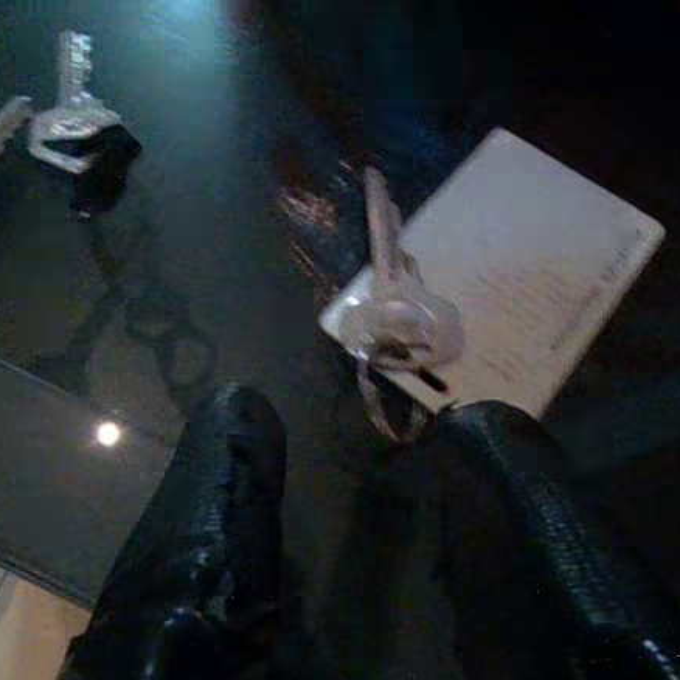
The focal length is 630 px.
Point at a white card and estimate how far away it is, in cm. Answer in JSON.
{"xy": [536, 252], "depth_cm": 16.2}
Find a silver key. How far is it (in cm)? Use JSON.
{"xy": [81, 115], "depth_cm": 15.9}
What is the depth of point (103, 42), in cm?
17.2
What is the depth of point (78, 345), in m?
0.142
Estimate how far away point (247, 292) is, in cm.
15.0
